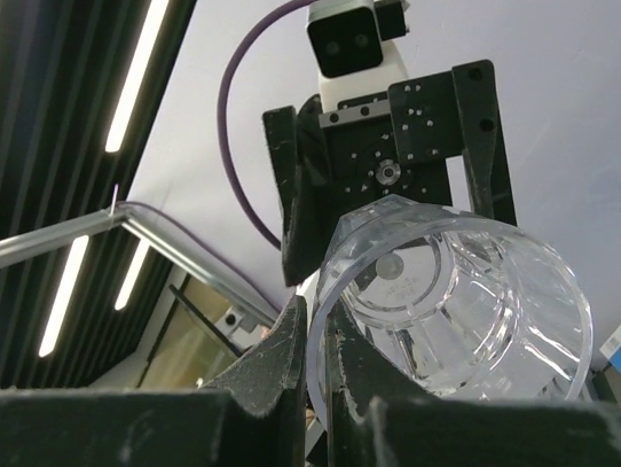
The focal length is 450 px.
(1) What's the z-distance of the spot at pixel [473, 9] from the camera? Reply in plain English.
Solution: It's roughly 67.9cm from the lens.
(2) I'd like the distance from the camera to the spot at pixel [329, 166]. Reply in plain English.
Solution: Around 29.6cm.
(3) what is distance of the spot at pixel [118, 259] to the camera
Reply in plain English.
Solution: The spot at pixel [118, 259] sits about 364.7cm away.
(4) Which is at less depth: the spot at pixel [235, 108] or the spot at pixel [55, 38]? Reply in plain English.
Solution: The nearer one is the spot at pixel [235, 108].
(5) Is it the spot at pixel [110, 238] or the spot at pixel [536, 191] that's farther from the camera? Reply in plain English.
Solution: Farther: the spot at pixel [110, 238]
